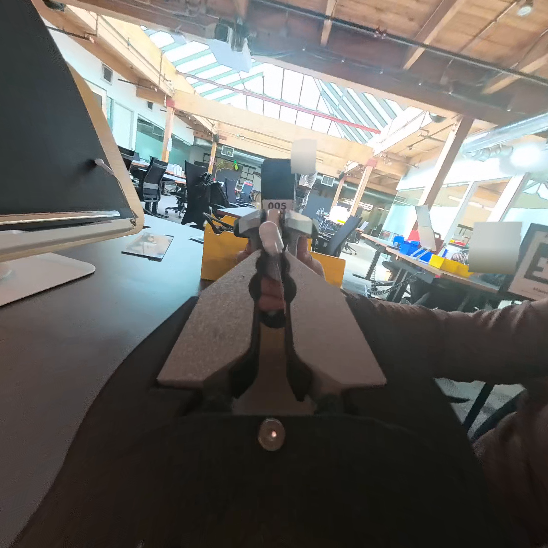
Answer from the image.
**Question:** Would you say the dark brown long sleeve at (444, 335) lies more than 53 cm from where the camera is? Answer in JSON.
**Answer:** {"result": false}

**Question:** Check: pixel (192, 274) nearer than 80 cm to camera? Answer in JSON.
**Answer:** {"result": true}

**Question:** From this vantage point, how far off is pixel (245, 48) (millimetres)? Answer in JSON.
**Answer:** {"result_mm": 3092}

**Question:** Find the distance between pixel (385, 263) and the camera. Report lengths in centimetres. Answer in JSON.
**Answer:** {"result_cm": 340.2}

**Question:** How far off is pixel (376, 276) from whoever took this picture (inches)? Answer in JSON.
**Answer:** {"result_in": 176.7}

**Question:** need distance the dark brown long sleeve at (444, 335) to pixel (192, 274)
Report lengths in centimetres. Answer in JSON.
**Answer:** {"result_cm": 44.6}

